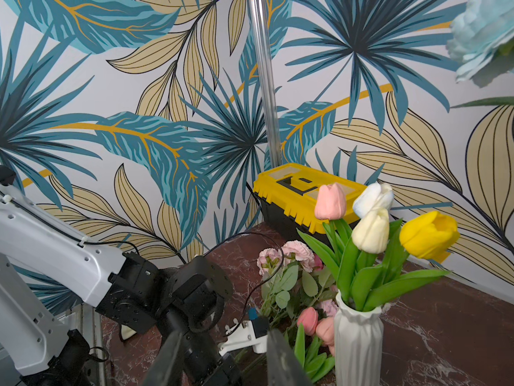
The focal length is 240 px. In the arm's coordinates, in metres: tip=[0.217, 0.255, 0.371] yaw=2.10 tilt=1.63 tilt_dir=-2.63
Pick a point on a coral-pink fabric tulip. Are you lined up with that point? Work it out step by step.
Coral-pink fabric tulip: at (331, 203)
Where the gripper would land if lowered vertically: below the image
Error right in the image ≈ 0.118 m
Error up in the image ≈ 0.187 m
Image right, in the arm's axes = (cos(yaw), sin(yaw)) = (cos(2.10), sin(2.10)) = (-0.505, 0.863)
Image up, in the arm's axes = (-sin(yaw), cos(yaw)) = (-0.863, -0.505)
Move = error right · image right + error up · image up = 0.118 · (-0.505, 0.863) + 0.187 · (-0.863, -0.505) = (-0.221, 0.007) m
Target = tip + move = (0.217, 0.255) + (-0.221, 0.007) = (-0.004, 0.262) m
Length of the move = √((-0.221)² + 0.007²) = 0.221 m
Lined up (within 0.02 m)? 0.221 ≥ 0.02, so no
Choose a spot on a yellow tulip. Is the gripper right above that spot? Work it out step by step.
Yellow tulip: at (429, 234)
Where the gripper would land if lowered vertically: below the image
Error right in the image ≈ 0.170 m
Error up in the image ≈ 0.112 m
Image right, in the arm's axes = (cos(yaw), sin(yaw)) = (cos(2.10), sin(2.10)) = (-0.505, 0.863)
Image up, in the arm's axes = (-sin(yaw), cos(yaw)) = (-0.863, -0.505)
Move = error right · image right + error up · image up = 0.170 · (-0.505, 0.863) + 0.112 · (-0.863, -0.505) = (-0.183, 0.090) m
Target = tip + move = (0.217, 0.255) + (-0.183, 0.090) = (0.034, 0.345) m
Length of the move = √((-0.183)² + 0.090²) = 0.204 m
Lined up (within 0.02 m)? 0.204 ≥ 0.02, so no
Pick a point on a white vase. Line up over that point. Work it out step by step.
White vase: at (359, 327)
Where the gripper would land if lowered vertically: below the image
Error right in the image ≈ 0.139 m
Error up in the image ≈ 0.158 m
Image right, in the arm's axes = (cos(yaw), sin(yaw)) = (cos(2.10), sin(2.10)) = (-0.505, 0.863)
Image up, in the arm's axes = (-sin(yaw), cos(yaw)) = (-0.863, -0.505)
Move = error right · image right + error up · image up = 0.139 · (-0.505, 0.863) + 0.158 · (-0.863, -0.505) = (-0.207, 0.040) m
Target = tip + move = (0.217, 0.255) + (-0.207, 0.040) = (0.010, 0.295) m
Length of the move = √((-0.207)² + 0.040²) = 0.211 m
Already lined up (within 0.02 m)? 0.211 ≥ 0.02, so no
